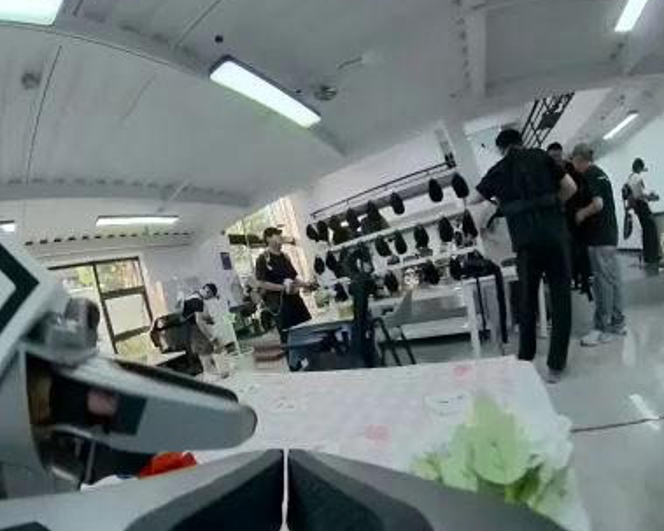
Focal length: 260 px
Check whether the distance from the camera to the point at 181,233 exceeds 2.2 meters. Yes.
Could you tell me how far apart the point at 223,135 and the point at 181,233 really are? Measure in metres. Roughly 2.95 meters.
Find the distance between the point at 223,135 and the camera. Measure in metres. Its depth is about 2.72 meters.
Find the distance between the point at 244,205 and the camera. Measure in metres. Its depth is about 4.45 meters.
